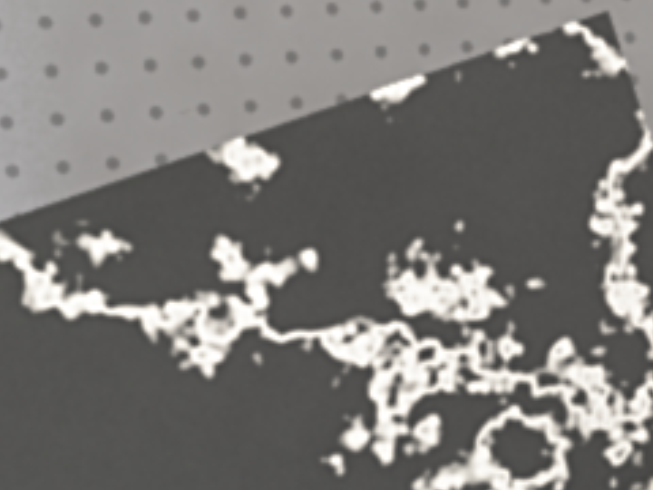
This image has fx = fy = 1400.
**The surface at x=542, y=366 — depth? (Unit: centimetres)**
The camera is 19 cm from the surface at x=542, y=366.

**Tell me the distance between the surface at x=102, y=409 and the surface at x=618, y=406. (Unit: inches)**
That's roughly 3 in.

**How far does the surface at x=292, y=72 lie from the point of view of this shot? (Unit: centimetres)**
92 cm from the camera.

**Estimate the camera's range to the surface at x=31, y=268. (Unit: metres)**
Roughly 0.18 m.

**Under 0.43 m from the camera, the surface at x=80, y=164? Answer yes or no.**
No.

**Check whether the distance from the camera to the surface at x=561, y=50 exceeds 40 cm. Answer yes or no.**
No.

